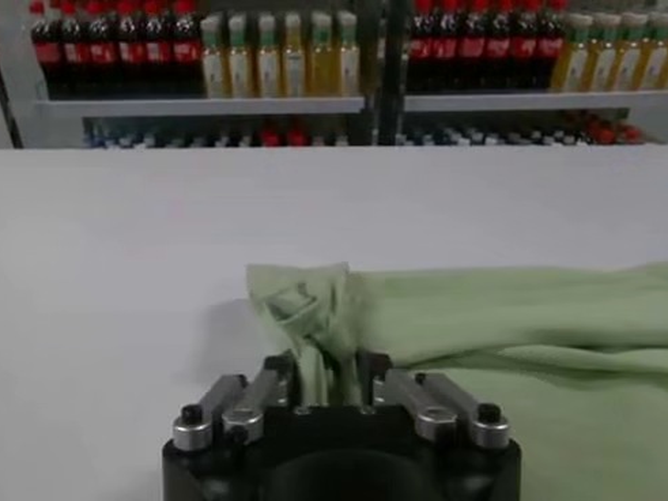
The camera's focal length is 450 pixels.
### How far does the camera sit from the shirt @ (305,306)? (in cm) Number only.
26.6

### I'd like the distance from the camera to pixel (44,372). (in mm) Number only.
228

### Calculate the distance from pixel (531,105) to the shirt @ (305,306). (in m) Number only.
1.254

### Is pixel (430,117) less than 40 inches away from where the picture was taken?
Nope.

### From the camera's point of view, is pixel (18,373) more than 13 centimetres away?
Yep.

